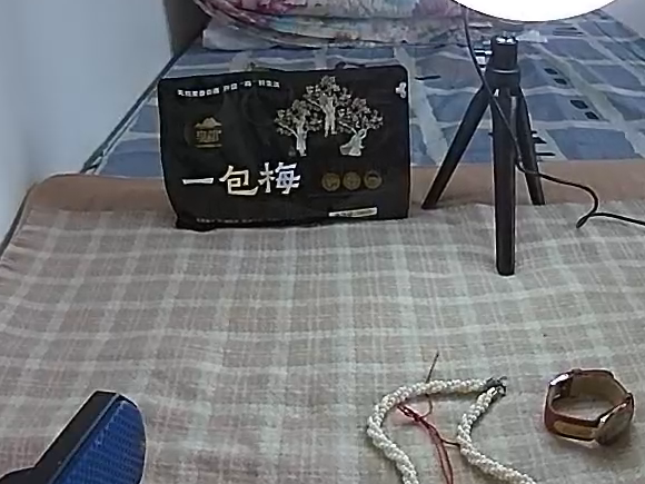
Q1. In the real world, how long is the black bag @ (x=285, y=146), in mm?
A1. Around 236 mm

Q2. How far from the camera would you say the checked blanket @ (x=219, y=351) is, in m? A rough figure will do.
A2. Around 0.48 m

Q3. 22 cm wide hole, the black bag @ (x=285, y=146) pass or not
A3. Yes

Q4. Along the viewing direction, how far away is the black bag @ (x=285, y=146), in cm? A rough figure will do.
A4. Around 63 cm

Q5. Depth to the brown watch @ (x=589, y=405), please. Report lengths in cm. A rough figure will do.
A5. Around 44 cm

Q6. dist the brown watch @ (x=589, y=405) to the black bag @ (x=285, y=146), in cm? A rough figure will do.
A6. Around 36 cm

